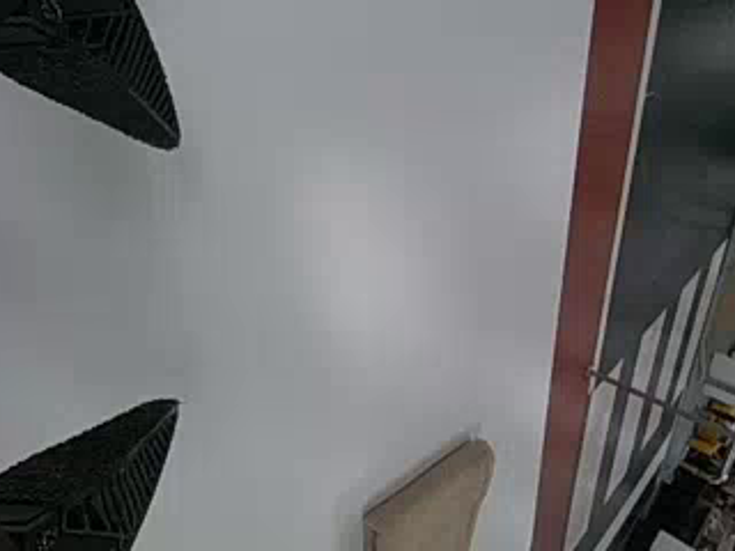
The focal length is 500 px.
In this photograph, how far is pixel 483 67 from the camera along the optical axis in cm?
38.0

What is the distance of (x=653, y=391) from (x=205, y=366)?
18.635 feet

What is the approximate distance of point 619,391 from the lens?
4052mm

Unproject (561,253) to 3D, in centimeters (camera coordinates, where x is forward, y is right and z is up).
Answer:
(58.2, 22.9, 2.6)

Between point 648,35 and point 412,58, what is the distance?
276.2 cm

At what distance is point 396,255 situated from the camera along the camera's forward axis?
0.378 meters

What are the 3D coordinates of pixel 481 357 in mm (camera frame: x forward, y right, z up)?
(521, 120, -86)

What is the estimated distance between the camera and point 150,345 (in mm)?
263

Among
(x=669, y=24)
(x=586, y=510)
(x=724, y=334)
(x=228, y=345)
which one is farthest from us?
(x=724, y=334)

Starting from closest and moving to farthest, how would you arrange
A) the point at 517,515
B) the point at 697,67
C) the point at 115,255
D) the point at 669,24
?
1. the point at 115,255
2. the point at 517,515
3. the point at 669,24
4. the point at 697,67

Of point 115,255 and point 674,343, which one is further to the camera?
point 674,343

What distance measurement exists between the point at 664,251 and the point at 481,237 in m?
4.039

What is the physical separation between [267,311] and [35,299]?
0.124 meters

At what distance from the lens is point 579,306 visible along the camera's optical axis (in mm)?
2927

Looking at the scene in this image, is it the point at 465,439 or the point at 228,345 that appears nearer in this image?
the point at 228,345

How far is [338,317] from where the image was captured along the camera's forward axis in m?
0.356

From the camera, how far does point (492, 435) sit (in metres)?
0.603

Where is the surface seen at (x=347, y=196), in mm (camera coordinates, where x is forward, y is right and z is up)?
(326, -13, 52)

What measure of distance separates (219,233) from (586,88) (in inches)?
91.55

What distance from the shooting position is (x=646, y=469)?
6.077 metres

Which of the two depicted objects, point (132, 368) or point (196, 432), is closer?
point (132, 368)

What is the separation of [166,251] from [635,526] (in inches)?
329.68

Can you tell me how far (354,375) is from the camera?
1.272 feet
